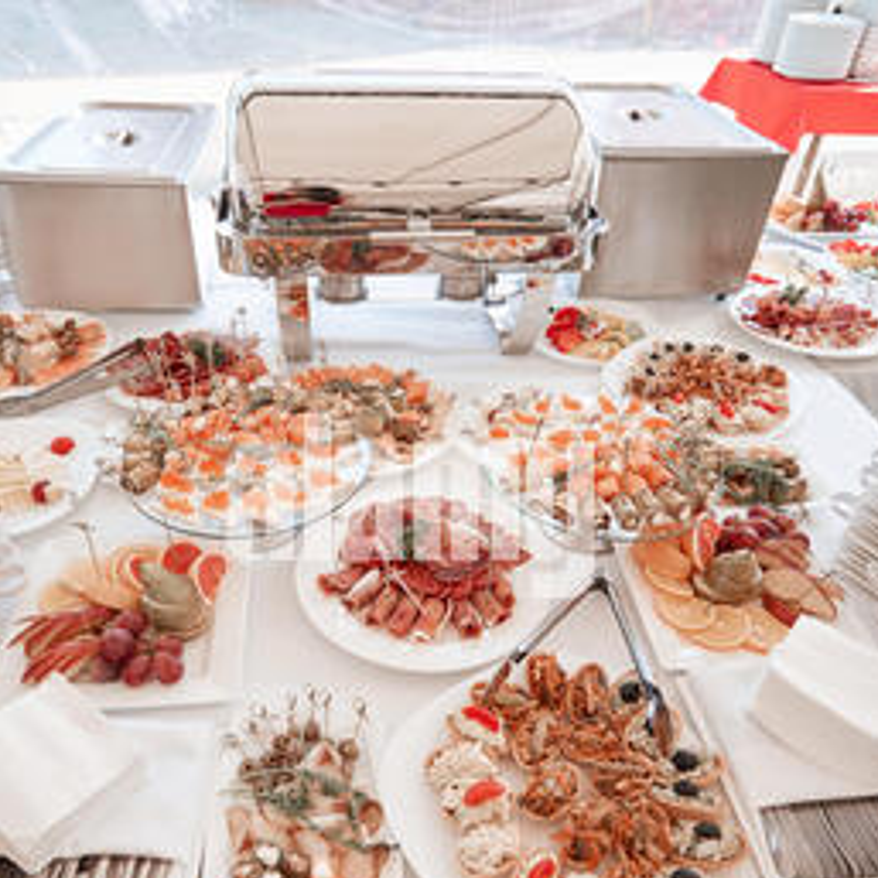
est. length of the chafing dish seen at (408, 193) = 57 centimetres
distance camera to the chafing dish seen at (408, 193) = 139 centimetres
